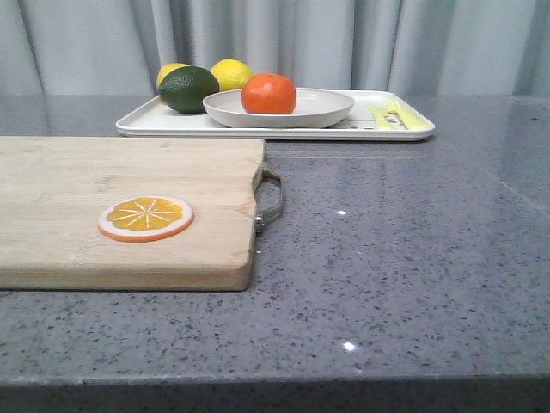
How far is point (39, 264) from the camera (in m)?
0.221
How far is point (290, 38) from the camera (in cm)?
79.7
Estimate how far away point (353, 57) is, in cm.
78.2
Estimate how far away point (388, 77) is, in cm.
75.2
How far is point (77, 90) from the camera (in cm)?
76.4
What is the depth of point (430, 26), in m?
0.741
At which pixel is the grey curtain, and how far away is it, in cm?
(48, 47), 74.4 cm
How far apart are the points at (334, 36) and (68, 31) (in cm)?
46.2
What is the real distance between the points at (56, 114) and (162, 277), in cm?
68.8
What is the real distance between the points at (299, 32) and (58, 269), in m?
0.662
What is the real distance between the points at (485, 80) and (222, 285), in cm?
73.9
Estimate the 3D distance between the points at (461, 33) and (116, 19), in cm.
61.1
